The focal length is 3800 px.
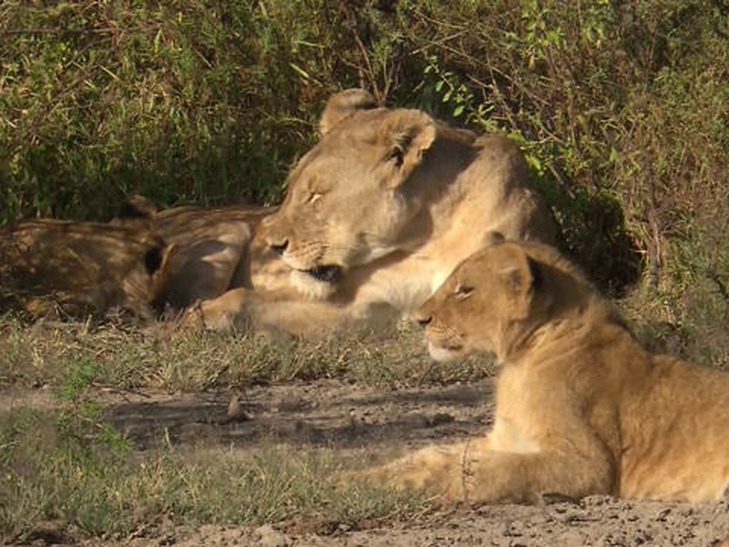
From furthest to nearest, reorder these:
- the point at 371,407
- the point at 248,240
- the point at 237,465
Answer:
the point at 248,240 > the point at 371,407 > the point at 237,465

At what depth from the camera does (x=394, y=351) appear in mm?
15797

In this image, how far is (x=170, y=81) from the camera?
19.0m

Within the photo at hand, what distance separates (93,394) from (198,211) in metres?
3.36

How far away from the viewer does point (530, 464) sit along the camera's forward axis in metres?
11.5

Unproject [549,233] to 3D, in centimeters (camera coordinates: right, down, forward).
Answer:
(79, -17, 1638)

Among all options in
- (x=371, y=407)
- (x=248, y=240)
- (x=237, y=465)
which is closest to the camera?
(x=237, y=465)

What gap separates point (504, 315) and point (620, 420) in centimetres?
70

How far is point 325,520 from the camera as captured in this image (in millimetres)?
10882

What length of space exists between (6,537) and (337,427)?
10.9ft

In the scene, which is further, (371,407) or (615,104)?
(615,104)

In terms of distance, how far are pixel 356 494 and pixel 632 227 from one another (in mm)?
6482

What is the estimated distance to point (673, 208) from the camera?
1672 cm

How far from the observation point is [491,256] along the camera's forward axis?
12.4m

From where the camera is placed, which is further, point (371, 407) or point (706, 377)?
point (371, 407)

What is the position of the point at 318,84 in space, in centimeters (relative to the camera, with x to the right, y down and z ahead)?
(-23, -94, 1898)

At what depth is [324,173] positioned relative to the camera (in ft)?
53.7

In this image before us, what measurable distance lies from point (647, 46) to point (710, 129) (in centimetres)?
84

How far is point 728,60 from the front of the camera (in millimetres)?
16553

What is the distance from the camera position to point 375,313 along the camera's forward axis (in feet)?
54.9

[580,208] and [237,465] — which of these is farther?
[580,208]

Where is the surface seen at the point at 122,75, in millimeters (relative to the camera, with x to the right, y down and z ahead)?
(-1216, -995, 19089)

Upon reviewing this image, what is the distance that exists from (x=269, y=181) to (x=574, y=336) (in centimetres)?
672
